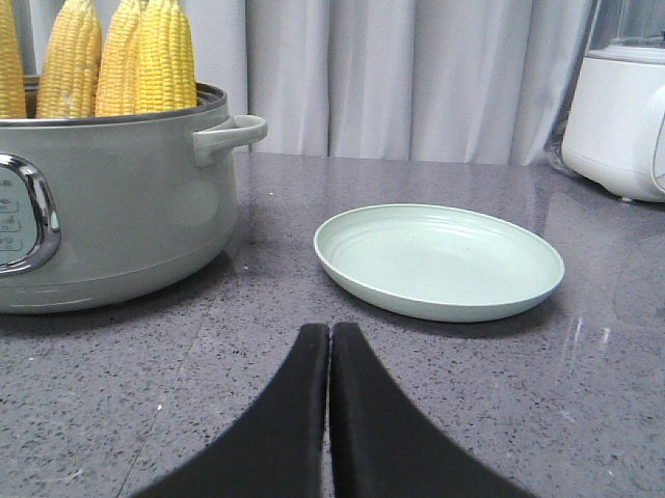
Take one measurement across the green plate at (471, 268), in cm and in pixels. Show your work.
Real size ≈ 18.6 cm
Edges: (314, 244), (559, 282)
Apparent size = √((559 − 314)² + (282 − 244)²) = 248 px
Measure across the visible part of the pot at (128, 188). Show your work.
Real size ≈ 12.0 cm
Edges: (115, 116), (147, 293)
Apparent size = √((147 − 115)² + (293 − 116)²) = 180 px
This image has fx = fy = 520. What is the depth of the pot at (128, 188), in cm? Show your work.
Distance from the camera = focal length × real size ÷ apparent size = 520 × 12.0 ÷ 180 = 34.7 cm
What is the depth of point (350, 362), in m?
0.10
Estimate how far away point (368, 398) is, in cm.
8.4
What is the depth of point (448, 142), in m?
0.81
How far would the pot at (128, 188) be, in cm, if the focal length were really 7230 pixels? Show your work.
Distance from the camera = focal length × real size ÷ apparent size = 7230 × 12.0 ÷ 180 = 482.0 cm
